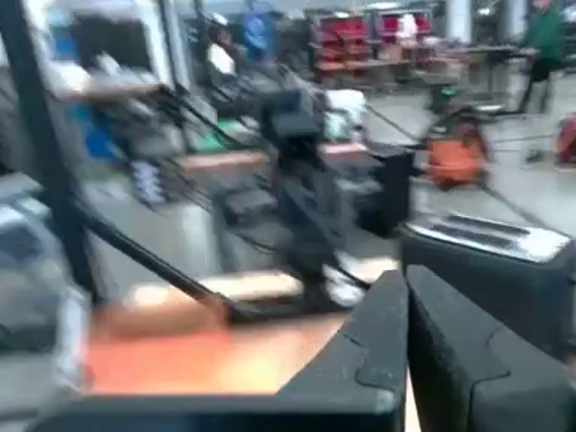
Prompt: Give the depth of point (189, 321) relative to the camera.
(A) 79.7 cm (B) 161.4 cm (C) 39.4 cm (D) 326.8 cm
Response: A

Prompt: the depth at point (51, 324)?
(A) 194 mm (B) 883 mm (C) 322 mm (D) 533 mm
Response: B

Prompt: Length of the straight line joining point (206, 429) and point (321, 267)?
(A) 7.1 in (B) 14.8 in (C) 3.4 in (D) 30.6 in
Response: D

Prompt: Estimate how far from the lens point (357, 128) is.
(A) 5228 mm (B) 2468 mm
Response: B

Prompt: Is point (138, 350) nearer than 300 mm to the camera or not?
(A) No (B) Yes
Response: A

